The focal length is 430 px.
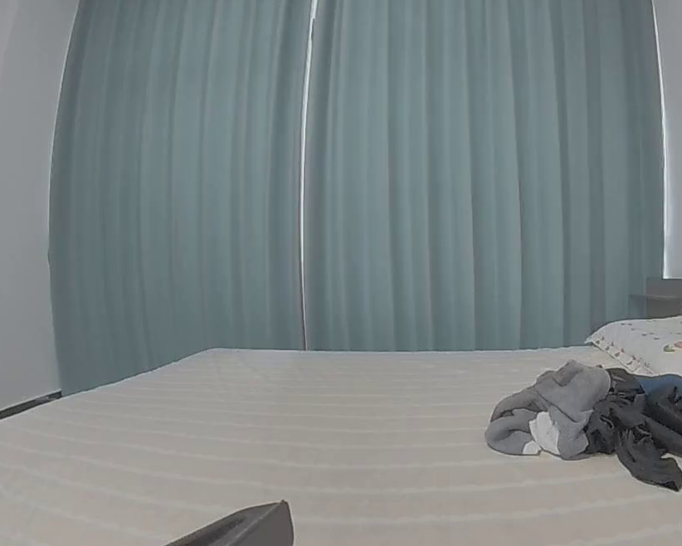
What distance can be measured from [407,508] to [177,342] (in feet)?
6.437

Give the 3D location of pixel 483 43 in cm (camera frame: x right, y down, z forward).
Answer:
(60.3, -109.2, 181.4)

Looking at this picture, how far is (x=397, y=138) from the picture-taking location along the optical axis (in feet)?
6.322

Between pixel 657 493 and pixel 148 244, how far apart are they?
7.805ft

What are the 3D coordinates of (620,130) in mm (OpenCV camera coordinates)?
(1243, -696, 1654)

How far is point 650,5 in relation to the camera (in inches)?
62.18

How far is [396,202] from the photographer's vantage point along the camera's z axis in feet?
6.334

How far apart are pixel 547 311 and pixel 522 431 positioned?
1234 mm

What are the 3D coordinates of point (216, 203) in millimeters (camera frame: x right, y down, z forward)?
(-613, -335, 2165)

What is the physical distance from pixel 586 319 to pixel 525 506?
4.983 feet

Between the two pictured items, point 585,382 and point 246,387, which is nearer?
point 585,382

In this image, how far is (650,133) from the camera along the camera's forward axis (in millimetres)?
1610

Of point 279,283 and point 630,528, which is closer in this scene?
point 630,528

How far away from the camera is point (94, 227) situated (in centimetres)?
238.0

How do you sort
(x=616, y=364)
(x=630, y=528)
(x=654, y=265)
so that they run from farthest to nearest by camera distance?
(x=654, y=265), (x=616, y=364), (x=630, y=528)

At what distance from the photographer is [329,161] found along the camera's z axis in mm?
2011

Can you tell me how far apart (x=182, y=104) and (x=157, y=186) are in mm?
430

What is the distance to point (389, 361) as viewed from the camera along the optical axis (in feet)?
4.805

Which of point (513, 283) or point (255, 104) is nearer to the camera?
point (513, 283)

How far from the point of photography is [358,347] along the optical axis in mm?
1986

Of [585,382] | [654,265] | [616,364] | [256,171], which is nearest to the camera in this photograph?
[585,382]

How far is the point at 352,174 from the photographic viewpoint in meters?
1.983

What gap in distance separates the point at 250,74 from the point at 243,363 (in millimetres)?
1417
